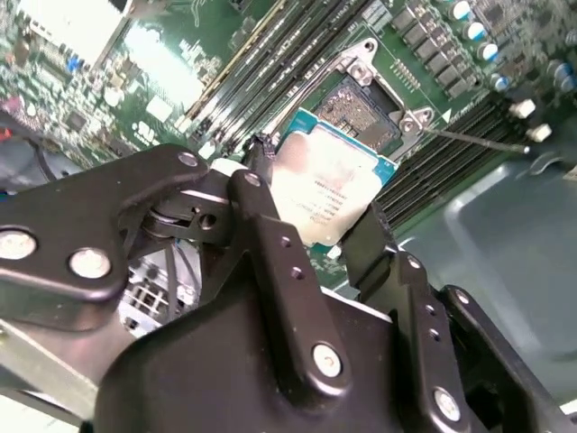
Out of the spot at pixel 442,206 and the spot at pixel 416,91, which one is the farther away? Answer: spot at pixel 442,206
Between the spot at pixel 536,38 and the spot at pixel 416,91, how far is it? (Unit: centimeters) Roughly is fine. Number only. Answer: 7
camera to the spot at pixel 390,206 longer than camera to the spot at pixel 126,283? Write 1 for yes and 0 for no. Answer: 1
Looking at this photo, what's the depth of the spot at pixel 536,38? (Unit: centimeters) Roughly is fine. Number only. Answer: 20
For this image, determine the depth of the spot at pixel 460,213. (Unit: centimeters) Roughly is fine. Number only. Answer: 25
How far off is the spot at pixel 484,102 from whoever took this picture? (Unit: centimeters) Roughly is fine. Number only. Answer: 22
